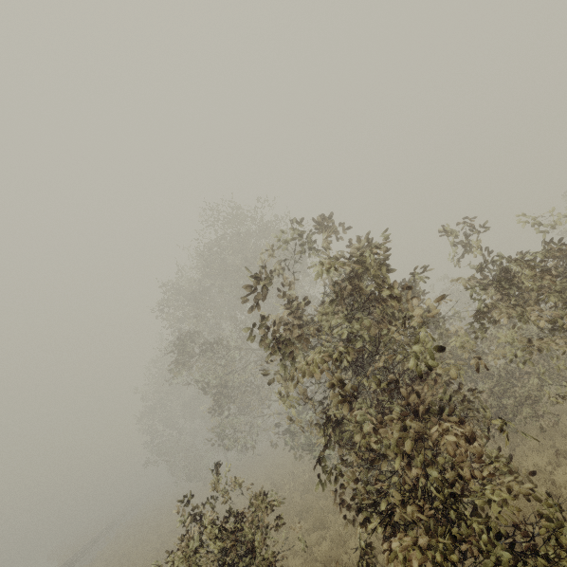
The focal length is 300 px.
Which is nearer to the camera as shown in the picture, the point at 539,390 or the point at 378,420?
the point at 378,420

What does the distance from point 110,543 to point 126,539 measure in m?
1.81

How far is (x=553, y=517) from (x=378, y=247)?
413 centimetres

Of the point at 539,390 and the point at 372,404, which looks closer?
the point at 372,404

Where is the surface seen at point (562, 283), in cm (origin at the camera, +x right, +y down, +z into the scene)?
(473, -1, 507)

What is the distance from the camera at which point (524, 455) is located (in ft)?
30.3

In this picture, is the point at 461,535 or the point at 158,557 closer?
the point at 461,535

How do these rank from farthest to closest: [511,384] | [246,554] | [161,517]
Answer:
[161,517] → [511,384] → [246,554]

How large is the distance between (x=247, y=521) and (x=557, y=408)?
11.6 metres

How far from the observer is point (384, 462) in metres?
4.52

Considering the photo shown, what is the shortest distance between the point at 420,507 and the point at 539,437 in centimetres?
803

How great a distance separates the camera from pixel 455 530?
4161mm

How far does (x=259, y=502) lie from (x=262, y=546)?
1.90 feet

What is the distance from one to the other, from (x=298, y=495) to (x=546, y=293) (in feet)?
47.8

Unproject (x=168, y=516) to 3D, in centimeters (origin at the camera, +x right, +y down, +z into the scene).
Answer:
(-964, 1953, 2589)

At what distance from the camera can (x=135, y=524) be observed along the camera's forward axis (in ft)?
98.3

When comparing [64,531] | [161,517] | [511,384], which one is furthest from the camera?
[64,531]

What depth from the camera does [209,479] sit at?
1373 inches

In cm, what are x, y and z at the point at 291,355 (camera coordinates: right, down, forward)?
(14, 120, 509)

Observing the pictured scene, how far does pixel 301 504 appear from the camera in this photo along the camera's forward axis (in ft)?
45.5

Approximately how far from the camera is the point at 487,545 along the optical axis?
12.5 ft

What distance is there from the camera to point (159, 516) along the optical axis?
2941 centimetres

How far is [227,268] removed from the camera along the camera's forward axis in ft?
61.0
